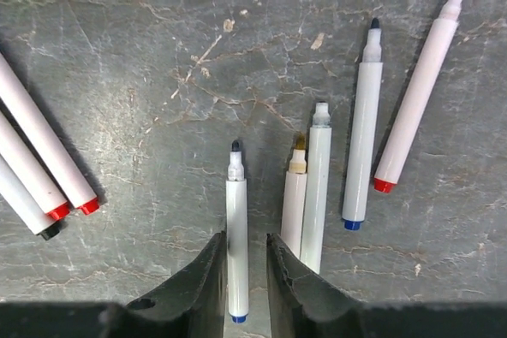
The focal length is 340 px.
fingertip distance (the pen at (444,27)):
118 mm
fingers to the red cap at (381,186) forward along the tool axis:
18 mm
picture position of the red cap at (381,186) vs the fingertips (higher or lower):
higher
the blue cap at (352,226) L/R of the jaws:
right
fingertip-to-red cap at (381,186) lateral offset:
right: 59 mm
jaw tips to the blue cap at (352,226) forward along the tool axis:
7 mm
